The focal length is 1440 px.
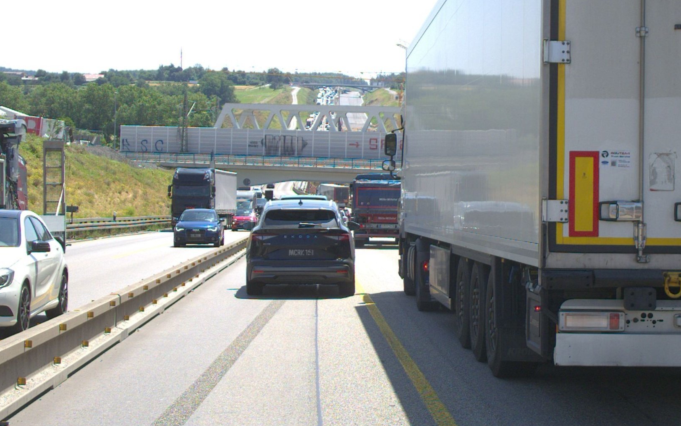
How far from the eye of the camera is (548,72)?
9.86 m

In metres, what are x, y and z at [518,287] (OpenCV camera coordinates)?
(1.44, 0.60, 11.65)

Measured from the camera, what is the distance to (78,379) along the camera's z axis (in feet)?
39.5

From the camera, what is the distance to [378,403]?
431 inches

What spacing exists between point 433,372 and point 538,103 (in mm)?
3668

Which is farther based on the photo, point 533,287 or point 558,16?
point 533,287

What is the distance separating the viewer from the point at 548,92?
9.76 metres

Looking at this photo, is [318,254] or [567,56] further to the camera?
[318,254]

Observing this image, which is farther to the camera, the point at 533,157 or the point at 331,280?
the point at 331,280

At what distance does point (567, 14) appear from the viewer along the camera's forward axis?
9.01m

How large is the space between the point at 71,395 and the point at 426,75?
11.8 meters

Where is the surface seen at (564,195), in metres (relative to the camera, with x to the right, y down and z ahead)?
(1.41, -0.11, 9.11)

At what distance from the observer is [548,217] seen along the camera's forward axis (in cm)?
981

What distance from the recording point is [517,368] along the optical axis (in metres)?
12.0

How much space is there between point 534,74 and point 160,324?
27.9ft

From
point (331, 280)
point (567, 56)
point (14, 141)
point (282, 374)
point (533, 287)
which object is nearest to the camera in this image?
point (567, 56)

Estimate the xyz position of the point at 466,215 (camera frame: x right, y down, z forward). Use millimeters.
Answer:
(1343, 23, 15311)

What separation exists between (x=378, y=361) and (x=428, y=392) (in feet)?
7.90

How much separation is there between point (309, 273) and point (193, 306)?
2.53m

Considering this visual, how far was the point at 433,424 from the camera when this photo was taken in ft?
32.6

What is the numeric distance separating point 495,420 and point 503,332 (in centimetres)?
293

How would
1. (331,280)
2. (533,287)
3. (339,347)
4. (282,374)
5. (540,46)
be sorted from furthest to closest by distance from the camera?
(331,280) > (339,347) > (282,374) > (533,287) > (540,46)

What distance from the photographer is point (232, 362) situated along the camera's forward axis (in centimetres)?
1357
